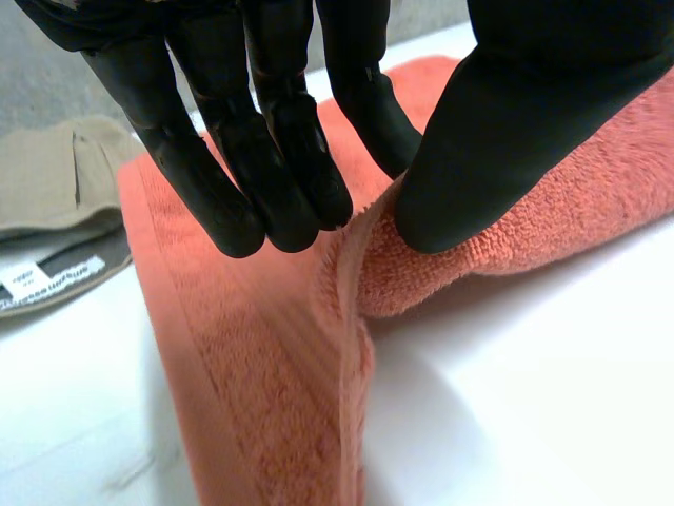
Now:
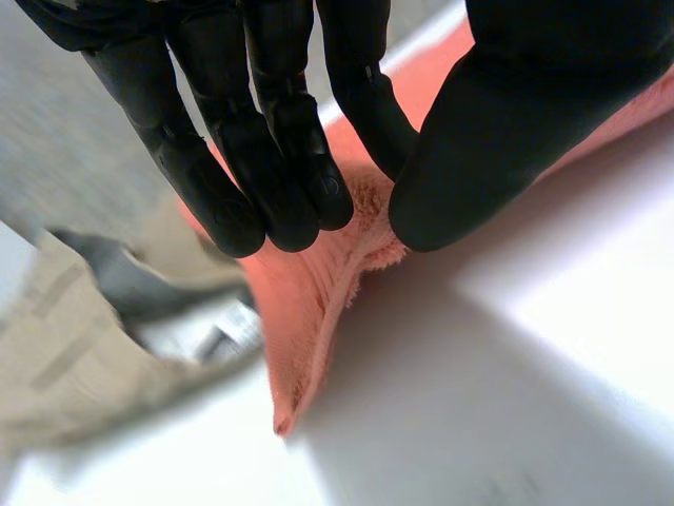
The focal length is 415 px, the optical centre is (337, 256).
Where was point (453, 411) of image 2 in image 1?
[159, 392]
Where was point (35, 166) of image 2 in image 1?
out of view
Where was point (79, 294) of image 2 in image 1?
out of view
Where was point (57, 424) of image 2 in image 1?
out of view
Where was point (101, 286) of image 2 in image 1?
out of view
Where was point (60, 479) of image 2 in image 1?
out of view
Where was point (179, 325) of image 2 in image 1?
out of view
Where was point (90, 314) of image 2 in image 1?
out of view
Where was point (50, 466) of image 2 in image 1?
out of view
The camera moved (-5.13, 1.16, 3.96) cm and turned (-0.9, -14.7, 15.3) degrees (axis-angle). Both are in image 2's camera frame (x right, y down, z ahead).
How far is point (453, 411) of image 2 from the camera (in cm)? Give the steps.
In image 1: (159, 392)
Lens distortion: small
With the camera's turn undone = (159, 392) rotated by (0.9, 14.7, -15.3) degrees = (312, 403)
Shift in x = 312 - 453 = -141 px
Pixels from centre = 312 - 337 = -25 px
Depth = (focal length * move right - pixels from centre * move ahead) / shift = (415 * (-5.13) - (-25) * 3.96) / (-141) = (-2128.95 - (-99)) / (-141) = -2029.95 / (-141) = 14.4 cm
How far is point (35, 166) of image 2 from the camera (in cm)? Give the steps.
In image 1: out of view, so can't triangulate
Depth by eye ~ 52.7 cm
